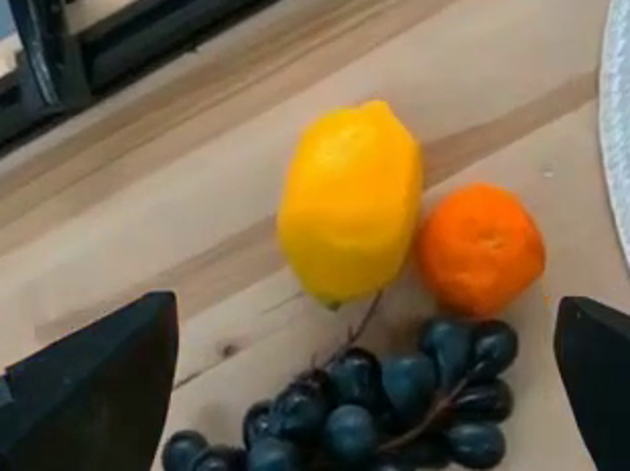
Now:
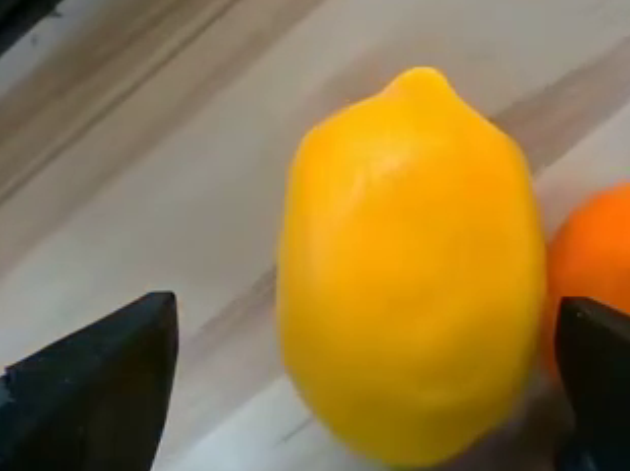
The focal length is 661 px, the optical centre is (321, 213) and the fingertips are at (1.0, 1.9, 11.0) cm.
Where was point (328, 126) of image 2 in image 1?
[318, 122]
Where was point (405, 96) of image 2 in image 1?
[365, 112]
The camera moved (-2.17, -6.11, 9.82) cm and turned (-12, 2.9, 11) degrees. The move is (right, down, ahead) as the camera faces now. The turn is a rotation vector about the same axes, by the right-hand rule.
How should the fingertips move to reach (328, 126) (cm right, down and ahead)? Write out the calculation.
Same point in image 1: (318, 122)
Lens distortion: small
Without the rotation = (318, 122) rotated by (12, -2.9, -11) degrees = (251, -19)
Shift in y = -19 − 126 = -145 px
Pixels from centre = -19 − 213 = -232 px
Depth = (focal length × move down − pixels from centre × move ahead) / shift = (661 × (-6.11) − (-232) × 9.82) / (-145) = (-4038.71 − (-2278.24)) / (-145) = -1760.47 / (-145) = 12.1 cm
Right of the camera = (x − centre x) × depth / focal length = (328 − 321) × 12.1 / 661 = 0.1 cm
Down from the camera = (y − centre y) × depth / focal length = (126 − 213) × 12.1 / 661 = -1.6 cm
From the fingertips = (right, down, depth) − fingertips = (0.1, -1.6, 12.1) − (1.0, 1.9, 11.0) = (-0.9, -3.5, 1.1) cm
Would the fingertips close on that exact spot? no
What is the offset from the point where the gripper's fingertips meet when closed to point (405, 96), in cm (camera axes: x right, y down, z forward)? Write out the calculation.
Same point in image 1: (365, 112)
Lens distortion: small
Without the rotation = (365, 112) rotated by (12, -2.9, -11) degrees = (298, -39)
Shift in y = -39 − 96 = -135 px
Pixels from centre = -39 − 213 = -252 px
Depth = (focal length × move down − pixels from centre × move ahead) / shift = (661 × (-6.11) − (-252) × 9.82) / (-135) = (-4038.71 − (-2474.64)) / (-135) = -1564.07 / (-135) = 11.6 cm
Right of the camera = (x − centre x) × depth / focal length = (405 − 321) × 11.6 / 661 = 1.5 cm
Down from the camera = (y − centre y) × depth / focal length = (96 − 213) × 11.6 / 661 = -2.1 cm
From the fingertips = (right, down, depth) − fingertips = (1.5, -2.1, 11.6) − (1.0, 1.9, 11.0) = (0.5, -4.0, 0.6) cm
Would the fingertips close on that exact spot? no
